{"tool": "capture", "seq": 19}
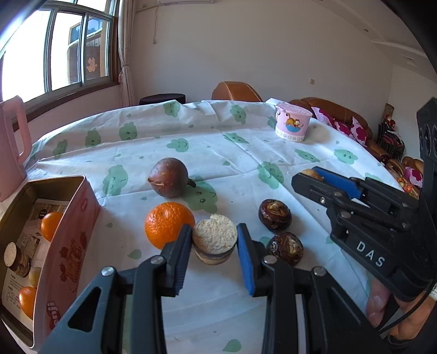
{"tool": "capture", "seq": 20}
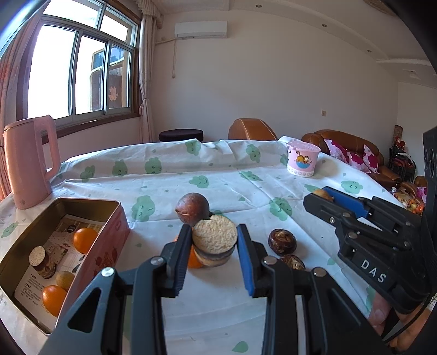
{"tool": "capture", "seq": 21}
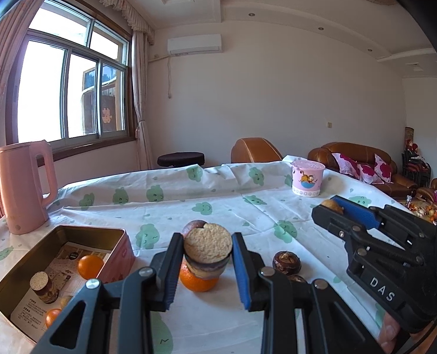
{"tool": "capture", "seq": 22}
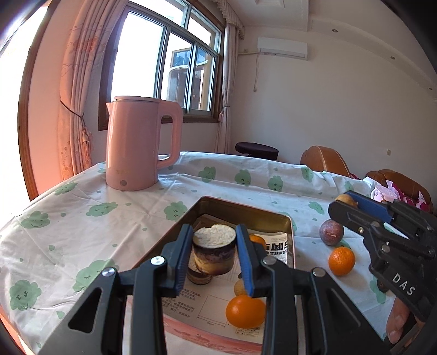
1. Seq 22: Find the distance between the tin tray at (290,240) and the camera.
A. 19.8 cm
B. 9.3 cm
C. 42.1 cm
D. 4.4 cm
A
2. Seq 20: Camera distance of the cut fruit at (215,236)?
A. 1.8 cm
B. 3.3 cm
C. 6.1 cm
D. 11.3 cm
D
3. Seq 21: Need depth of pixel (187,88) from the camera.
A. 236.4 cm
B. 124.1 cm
A
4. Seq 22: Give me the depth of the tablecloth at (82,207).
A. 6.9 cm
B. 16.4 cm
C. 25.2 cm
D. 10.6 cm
C
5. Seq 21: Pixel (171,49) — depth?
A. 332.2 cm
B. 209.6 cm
B
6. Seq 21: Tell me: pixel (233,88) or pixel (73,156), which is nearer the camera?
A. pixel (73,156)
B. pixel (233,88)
A
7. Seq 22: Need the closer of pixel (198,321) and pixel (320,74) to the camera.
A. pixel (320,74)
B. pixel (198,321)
B
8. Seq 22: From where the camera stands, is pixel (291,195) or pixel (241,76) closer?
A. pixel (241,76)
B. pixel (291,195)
B
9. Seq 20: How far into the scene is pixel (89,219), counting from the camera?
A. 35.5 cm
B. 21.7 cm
B
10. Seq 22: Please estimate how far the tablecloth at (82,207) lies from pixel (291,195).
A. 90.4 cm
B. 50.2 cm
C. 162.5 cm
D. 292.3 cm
B
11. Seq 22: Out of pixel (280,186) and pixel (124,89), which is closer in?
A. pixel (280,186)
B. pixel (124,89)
A
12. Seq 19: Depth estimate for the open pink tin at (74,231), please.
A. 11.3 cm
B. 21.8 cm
A
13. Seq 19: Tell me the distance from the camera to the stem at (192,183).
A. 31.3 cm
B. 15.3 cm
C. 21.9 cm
C
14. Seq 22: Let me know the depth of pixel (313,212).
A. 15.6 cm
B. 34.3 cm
B
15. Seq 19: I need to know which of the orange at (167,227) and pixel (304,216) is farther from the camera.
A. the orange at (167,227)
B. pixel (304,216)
B
